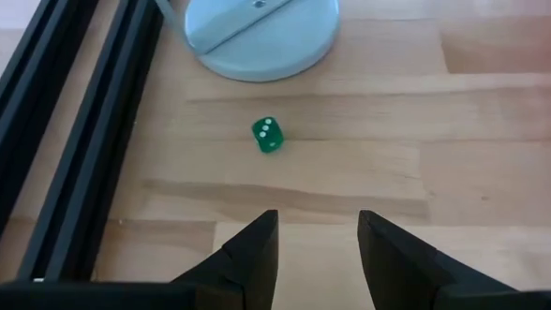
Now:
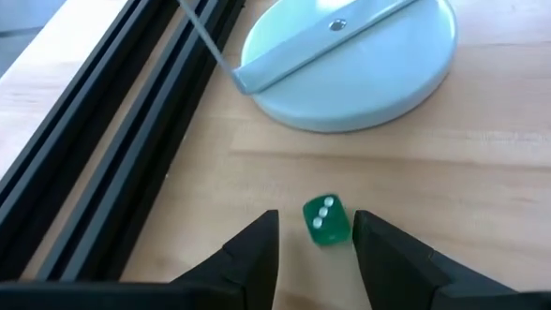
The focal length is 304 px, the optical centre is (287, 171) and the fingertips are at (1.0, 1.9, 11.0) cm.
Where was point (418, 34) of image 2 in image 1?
[314, 11]
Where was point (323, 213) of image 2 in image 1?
[266, 128]
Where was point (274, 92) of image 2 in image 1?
[217, 53]
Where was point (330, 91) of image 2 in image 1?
[258, 51]
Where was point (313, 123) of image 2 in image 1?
[248, 75]
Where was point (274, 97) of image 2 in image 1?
[218, 57]
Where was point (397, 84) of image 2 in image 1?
[304, 45]
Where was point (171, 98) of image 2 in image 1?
[132, 60]
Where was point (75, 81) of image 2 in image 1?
[20, 52]
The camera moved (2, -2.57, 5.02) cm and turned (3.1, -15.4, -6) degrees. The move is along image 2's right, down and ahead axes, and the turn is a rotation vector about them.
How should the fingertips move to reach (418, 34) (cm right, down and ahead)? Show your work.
Match in image 1: (314, 11)
Lens distortion: small
Without the rotation = (314, 11) rotated by (-3.1, 15.4, 6) degrees = (415, 29)
Shift in y = 29 - 34 = -5 px, too small to triangulate
Estimated depth: about 12.9 cm
Right of the camera = (x - centre x) * depth / focal length = (418 - 287) * 12.9 / 304 = 5.6 cm
Down from the camera = (y - centre y) * depth / focal length = (34 - 171) * 12.9 / 304 = -5.8 cm
From the fingertips = (right, down, depth) - fingertips = (5.6, -5.8, 12.9) - (1.0, 1.9, 11.0) = (4.6, -7.7, 1.9) cm
Is that point where the fingertips would close? no
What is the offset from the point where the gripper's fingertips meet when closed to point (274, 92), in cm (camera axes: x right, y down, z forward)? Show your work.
Match in image 1: (217, 53)
Lens distortion: small
Without the rotation = (217, 53) rotated by (-3.1, 15.4, 6) degrees = (312, 71)
Shift in x = 312 - 274 = 38 px
Pixels from centre = 312 - 287 = 25 px
Depth = (focal length * move right - pixels from centre * move ahead) / shift = (304 * 2 - 25 * 5.02) / 38 = (608 - 125.5) / 38 = 482.5 / 38 = 12.7 cm
Right of the camera = (x - centre x) * depth / focal length = (274 - 287) * 12.7 / 304 = -0.5 cm
Down from the camera = (y - centre y) * depth / focal length = (92 - 171) * 12.7 / 304 = -3.3 cm
From the fingertips = (right, down, depth) - fingertips = (-0.5, -3.3, 12.7) - (1.0, 1.9, 11.0) = (-1.5, -5.2, 1.7) cm
Is that point where the fingertips would close? no
